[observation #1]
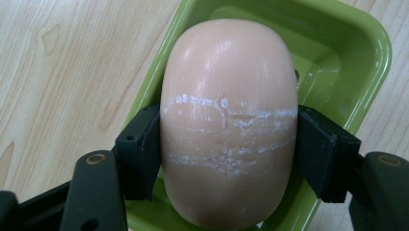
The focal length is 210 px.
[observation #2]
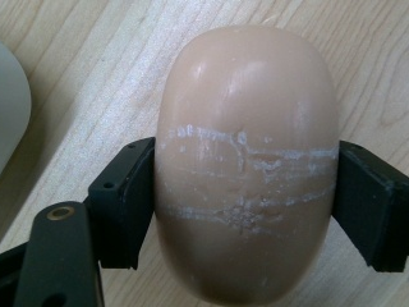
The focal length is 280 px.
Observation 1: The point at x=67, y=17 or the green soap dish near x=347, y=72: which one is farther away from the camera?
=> the point at x=67, y=17
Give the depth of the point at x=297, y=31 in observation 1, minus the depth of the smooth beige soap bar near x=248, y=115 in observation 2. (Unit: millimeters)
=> 37 mm
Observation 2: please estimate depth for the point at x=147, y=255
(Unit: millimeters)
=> approximately 111 mm
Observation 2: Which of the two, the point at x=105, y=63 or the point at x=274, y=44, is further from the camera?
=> the point at x=105, y=63
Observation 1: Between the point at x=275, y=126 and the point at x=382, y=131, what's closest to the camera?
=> the point at x=275, y=126
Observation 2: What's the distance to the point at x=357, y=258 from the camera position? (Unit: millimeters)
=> approximately 109 mm
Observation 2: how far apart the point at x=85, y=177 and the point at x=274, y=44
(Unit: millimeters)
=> approximately 82 mm
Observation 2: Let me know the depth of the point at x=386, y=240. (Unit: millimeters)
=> approximately 66 mm
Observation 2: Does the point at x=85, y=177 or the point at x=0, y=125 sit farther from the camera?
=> the point at x=85, y=177
